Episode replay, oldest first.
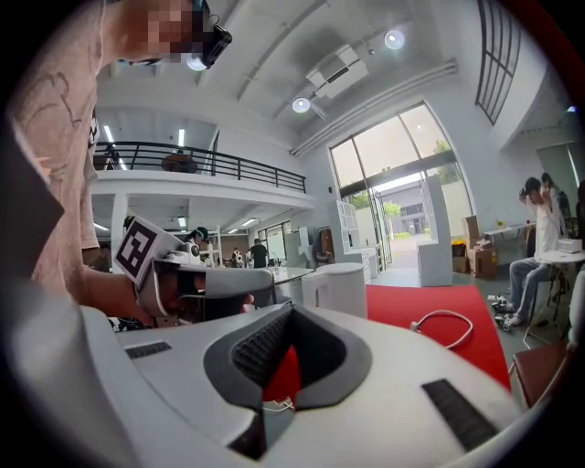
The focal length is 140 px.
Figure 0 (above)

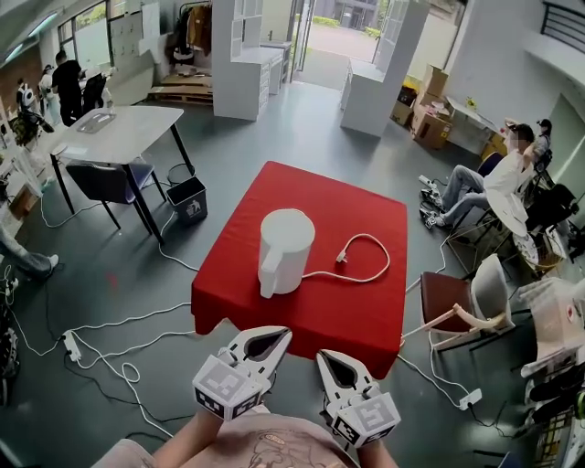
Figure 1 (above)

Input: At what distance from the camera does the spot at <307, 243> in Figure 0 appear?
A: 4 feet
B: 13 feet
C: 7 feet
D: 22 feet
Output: B
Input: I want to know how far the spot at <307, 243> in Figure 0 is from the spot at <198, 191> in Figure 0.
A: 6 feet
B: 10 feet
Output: B
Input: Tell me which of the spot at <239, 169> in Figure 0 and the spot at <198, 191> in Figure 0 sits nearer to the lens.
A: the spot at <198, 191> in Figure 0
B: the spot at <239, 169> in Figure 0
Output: A
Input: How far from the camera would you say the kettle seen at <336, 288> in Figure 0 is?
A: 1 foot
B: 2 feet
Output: A
